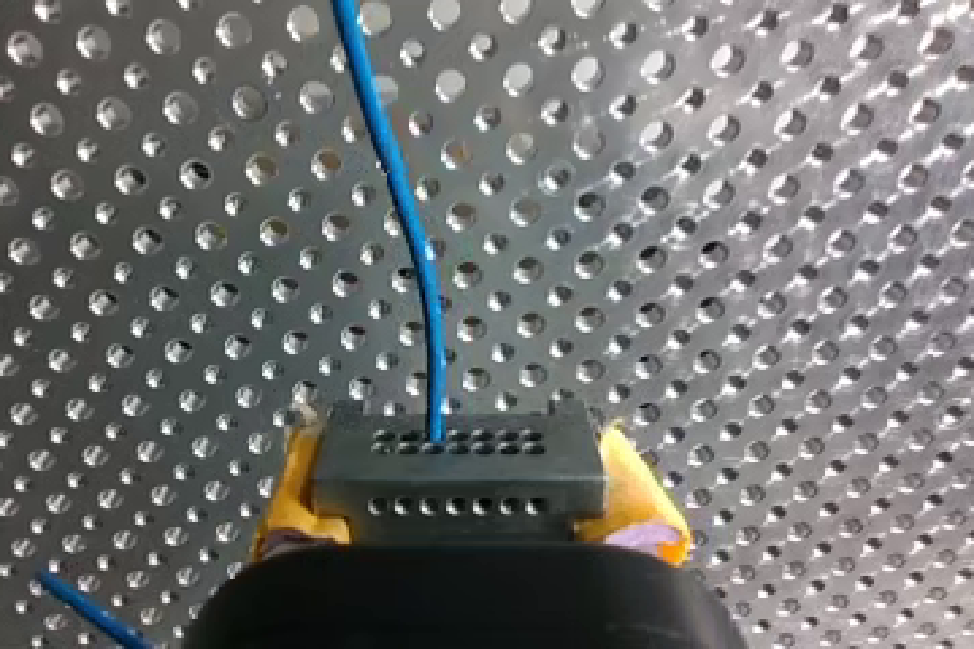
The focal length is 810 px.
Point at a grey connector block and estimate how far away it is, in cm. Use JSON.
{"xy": [499, 485], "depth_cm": 11.6}
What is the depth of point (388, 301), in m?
0.27
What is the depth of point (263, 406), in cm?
29.0
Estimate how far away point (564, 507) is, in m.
0.12
